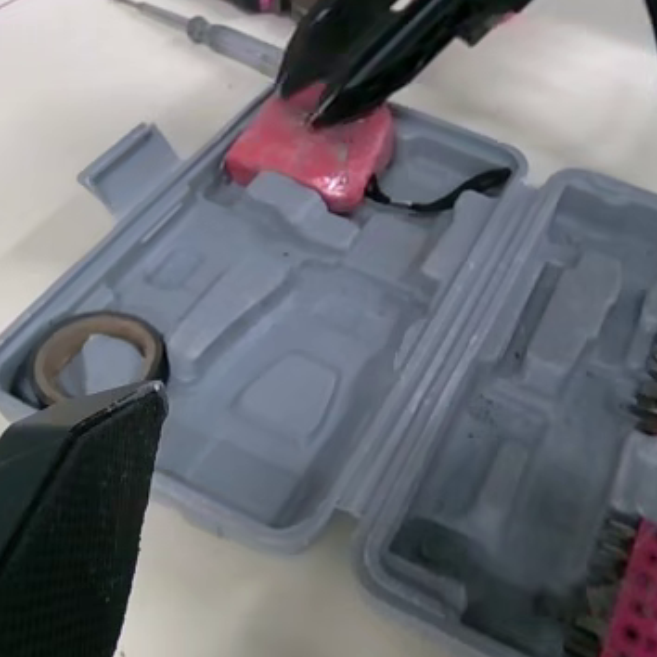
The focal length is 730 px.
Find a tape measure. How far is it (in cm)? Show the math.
Location: (314, 154)
Edge pixels: (250, 125), (387, 166)
Size in the image = sqrt((387 - 250)^2 + (166 - 125)^2) = 143 px
Real size: about 6.0 cm
Distance from the camera = focal length * real size / size in the image = 730 * 6.0 / 143 = 30.6 cm
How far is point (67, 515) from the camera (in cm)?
6.9
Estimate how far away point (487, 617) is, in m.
0.19
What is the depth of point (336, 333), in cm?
25.1
